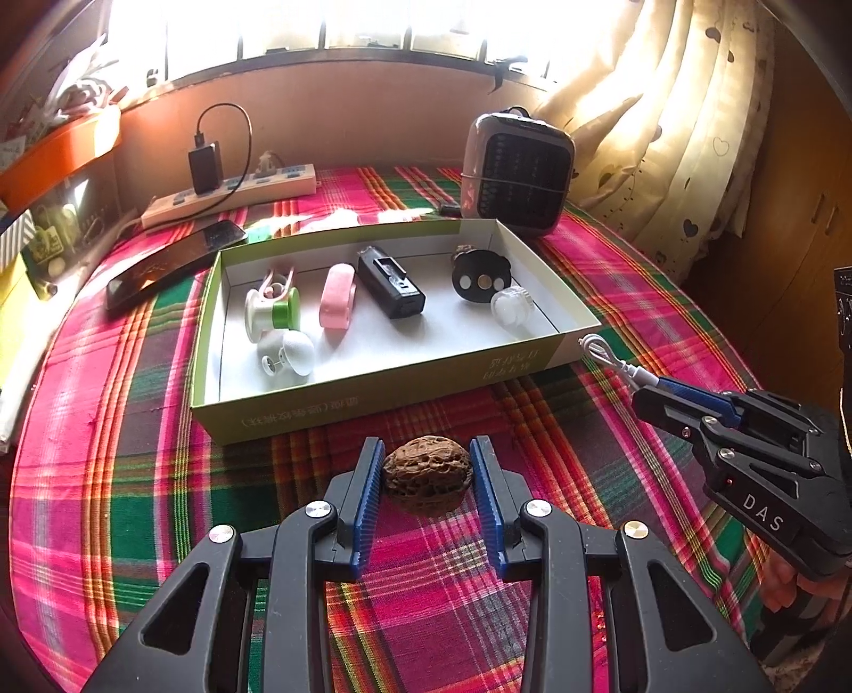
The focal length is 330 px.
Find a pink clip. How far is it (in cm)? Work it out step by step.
Location: (337, 296)
Edges: (321, 295), (354, 300)
Span in the image = sqrt((354 - 321)**2 + (300 - 295)**2) = 33 px
True span ~ 2.1 cm
Depth = focal length * true span / span in the image = 330 * 2.1 / 33 = 21.0 cm
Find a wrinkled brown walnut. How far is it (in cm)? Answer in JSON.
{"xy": [427, 473], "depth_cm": 10.1}
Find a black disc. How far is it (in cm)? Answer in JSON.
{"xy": [481, 277], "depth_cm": 23.0}
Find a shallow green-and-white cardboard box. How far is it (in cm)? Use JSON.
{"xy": [341, 411], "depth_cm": 15.8}
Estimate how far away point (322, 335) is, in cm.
20.4
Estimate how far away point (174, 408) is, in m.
0.155
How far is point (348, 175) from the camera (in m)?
0.434
